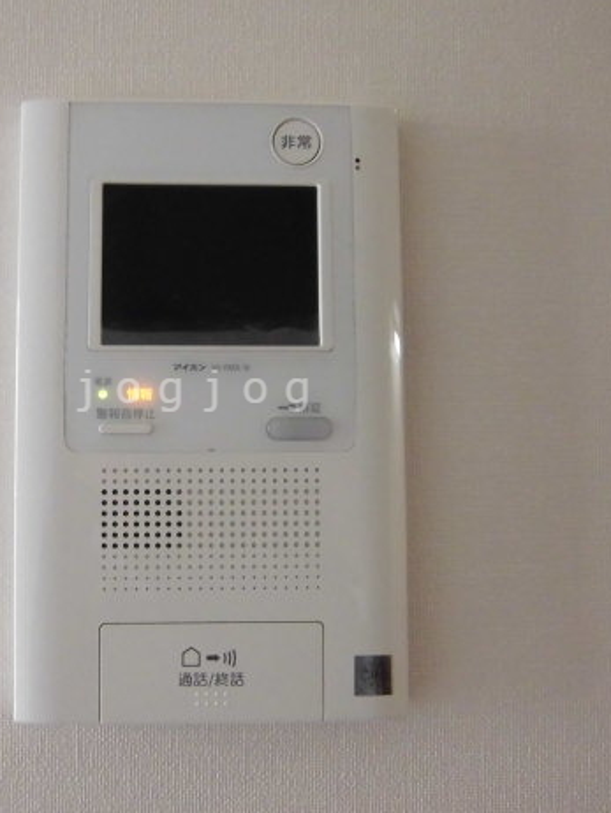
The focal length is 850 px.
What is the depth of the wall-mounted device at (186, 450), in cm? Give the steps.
Endpoints: (213, 103), (209, 724)
Physical size ~ 22.8 cm
Apparent size = sqrt((213 - 209)**2 + (724 - 103)**2) = 621 px
Depth = focal length * physical size / apparent size = 850 * 22.8 / 621 = 31.2 cm
